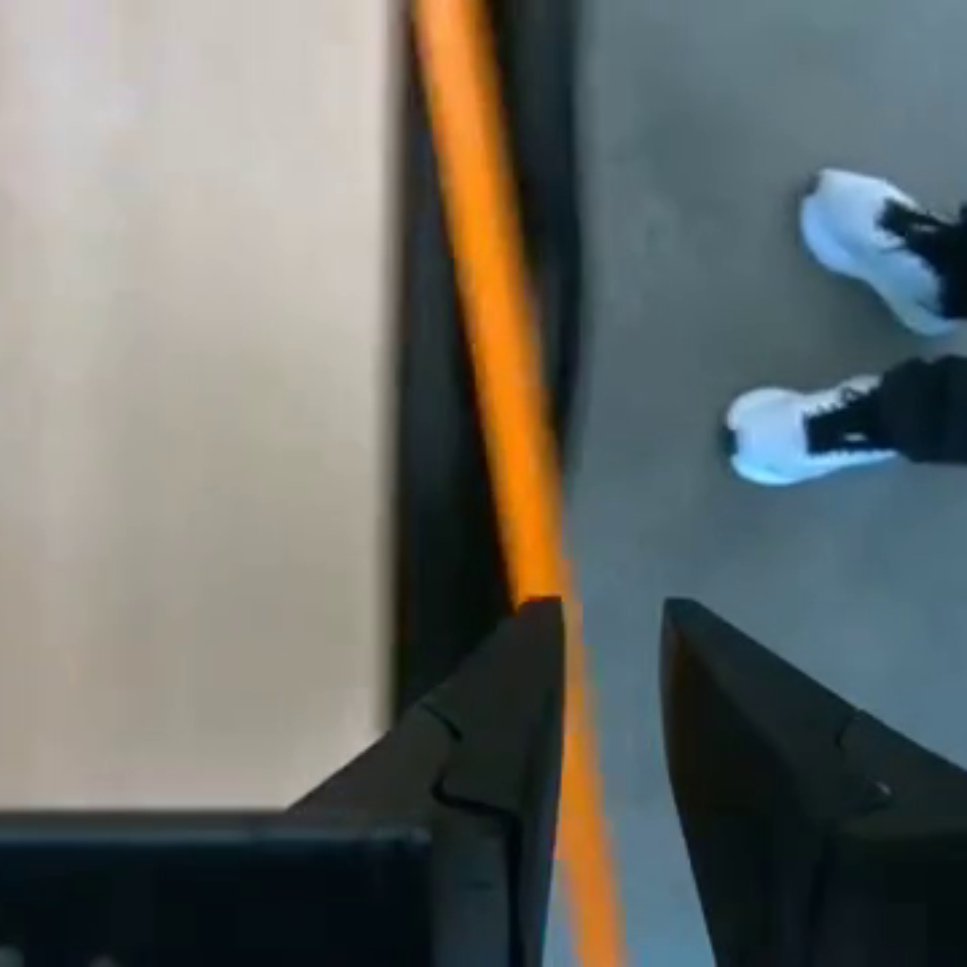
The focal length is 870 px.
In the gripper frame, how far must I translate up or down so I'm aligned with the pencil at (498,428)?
up by 21 mm

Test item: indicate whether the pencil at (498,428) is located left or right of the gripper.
left

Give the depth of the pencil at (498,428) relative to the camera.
~126 mm

